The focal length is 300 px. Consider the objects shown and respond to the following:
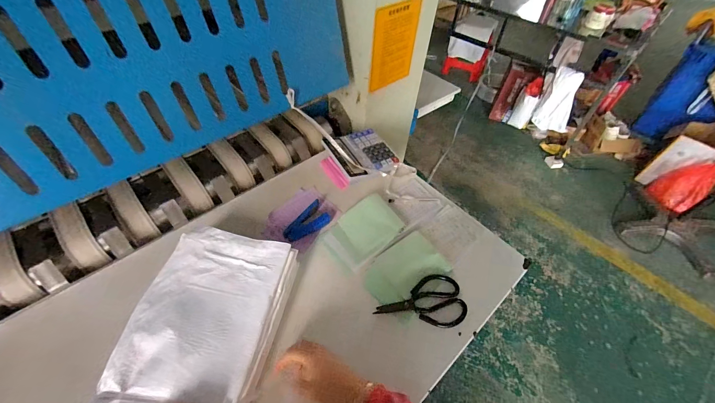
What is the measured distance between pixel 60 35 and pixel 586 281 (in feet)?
6.695

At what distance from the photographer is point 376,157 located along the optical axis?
0.780m

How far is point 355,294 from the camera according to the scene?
590mm

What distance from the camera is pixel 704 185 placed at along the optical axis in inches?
68.28

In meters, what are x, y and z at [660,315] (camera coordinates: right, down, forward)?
(1.448, 0.545, 1.447)

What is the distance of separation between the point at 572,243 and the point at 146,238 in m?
1.973

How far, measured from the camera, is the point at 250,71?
60.5 centimetres

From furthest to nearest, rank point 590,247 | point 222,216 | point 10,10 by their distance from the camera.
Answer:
point 590,247 > point 222,216 > point 10,10

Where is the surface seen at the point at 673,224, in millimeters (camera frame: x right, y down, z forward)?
(1892, 139, 1815)

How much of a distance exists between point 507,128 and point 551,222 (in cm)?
94.9

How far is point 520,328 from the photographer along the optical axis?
4.589 ft

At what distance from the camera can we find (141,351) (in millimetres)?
460

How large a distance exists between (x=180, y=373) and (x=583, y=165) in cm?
251.8

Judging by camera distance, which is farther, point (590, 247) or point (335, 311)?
point (590, 247)

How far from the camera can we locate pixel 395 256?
24.76 inches

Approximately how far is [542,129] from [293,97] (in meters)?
2.073

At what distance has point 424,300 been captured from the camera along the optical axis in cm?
58.2

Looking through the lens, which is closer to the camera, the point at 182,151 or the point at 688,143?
the point at 182,151

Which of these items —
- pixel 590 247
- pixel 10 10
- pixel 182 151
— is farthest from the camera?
pixel 590 247

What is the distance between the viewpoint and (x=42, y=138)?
445 millimetres

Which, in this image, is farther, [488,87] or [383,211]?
[488,87]

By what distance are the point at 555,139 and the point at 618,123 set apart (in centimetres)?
36.9

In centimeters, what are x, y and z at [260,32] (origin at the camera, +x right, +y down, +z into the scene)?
(-18.9, -33.0, 59.1)
